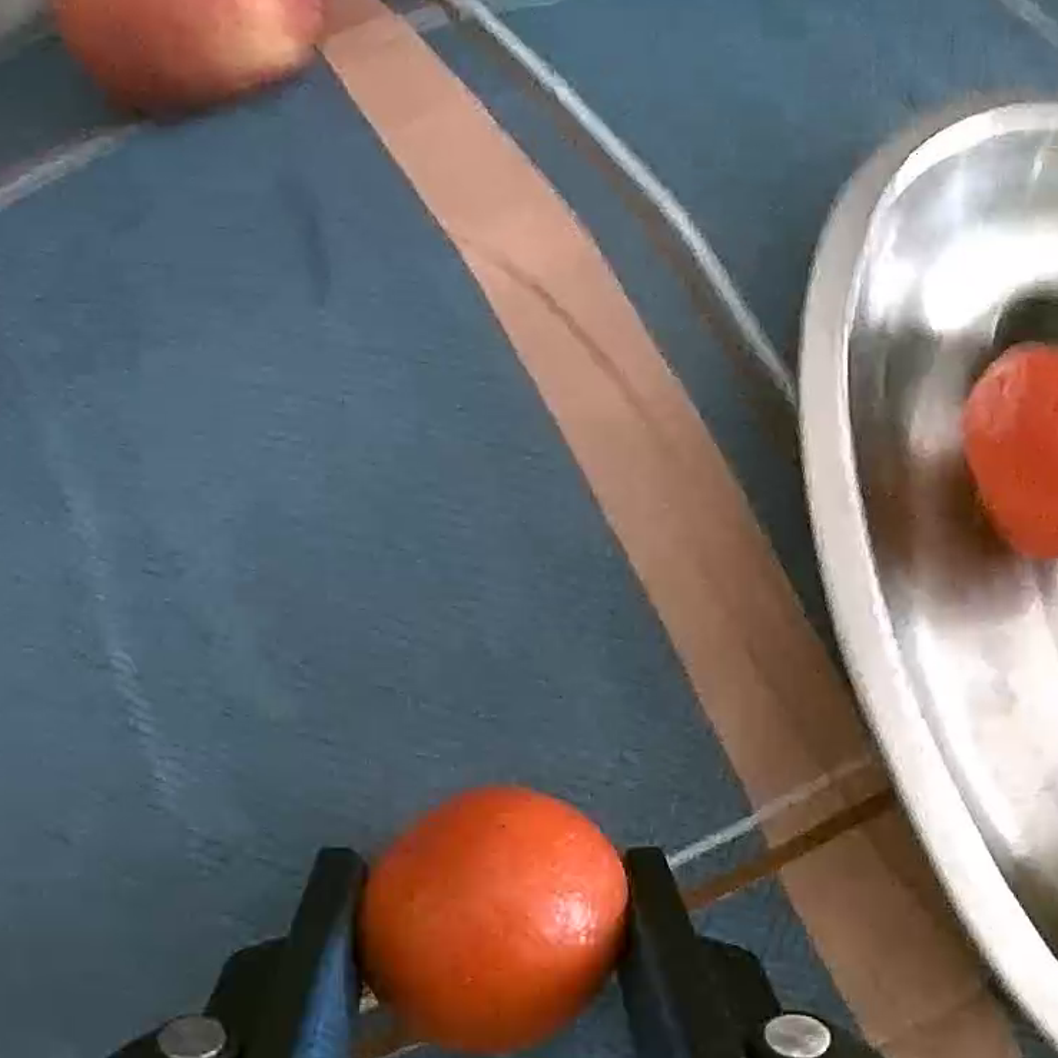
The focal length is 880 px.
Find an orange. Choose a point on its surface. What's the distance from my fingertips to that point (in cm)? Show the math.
Where the fingertips would meet: pixel (488, 891), depth: about 12.9 cm
Orange: pixel (493, 919), depth: about 10.4 cm
Forward = object depth - fingertip depth = 10.4 - 12.9 = -2.5 cm
Right of the fingertips: about 0.0 cm
Down from the fingertips: about -0.4 cm
Total distance = sqrt(forward^2 + right^2 + down^2) = sqrt((-2.5)^2 + 0.0^2 + (-0.4)^2) = 2.5 cm
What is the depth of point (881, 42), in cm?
19.6
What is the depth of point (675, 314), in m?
0.163
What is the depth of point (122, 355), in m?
0.172
